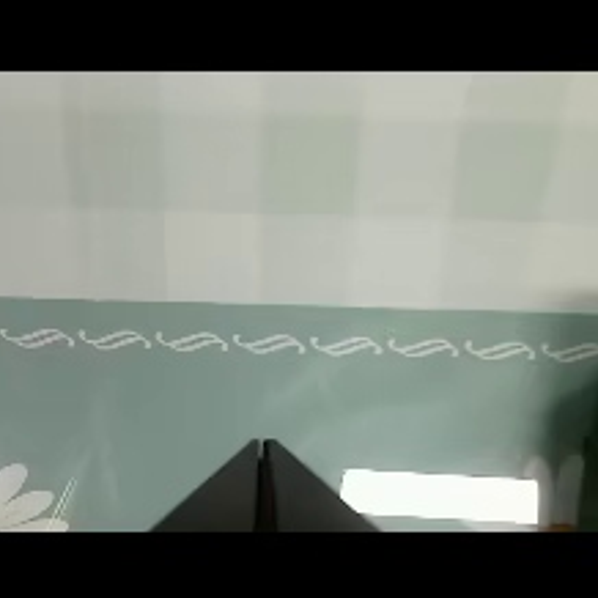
Prompt: What's the depth to the surface at [495, 231]?
(1) 0.531m
(2) 0.293m
Response: 2

Prompt: What's the depth of the surface at [410, 440] in this frame?
(1) 0.197m
(2) 0.540m
(3) 0.326m
Response: 3

Prompt: How far does the camera sit from the surface at [297, 100]?
(1) 0.186m
(2) 0.268m
Response: 2

Prompt: Report the depth value at the surface at [267, 289].
(1) 0.473m
(2) 0.294m
Response: 2

Prompt: Guess how far the surface at [196, 116] is from the lens.
(1) 0.136m
(2) 0.267m
Response: 2

